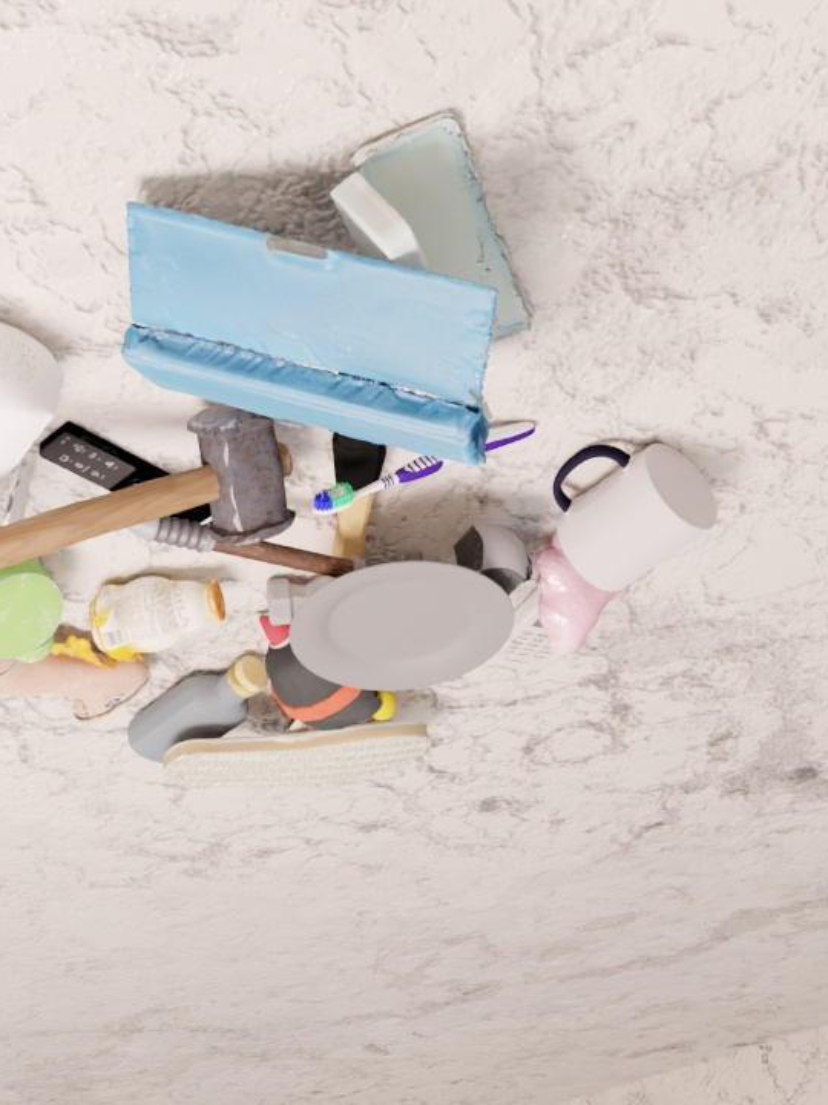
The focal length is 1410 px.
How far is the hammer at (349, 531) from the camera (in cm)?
108.1
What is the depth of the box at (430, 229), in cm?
88.0
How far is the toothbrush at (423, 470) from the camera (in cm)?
102.7
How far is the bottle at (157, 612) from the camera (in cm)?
116.8
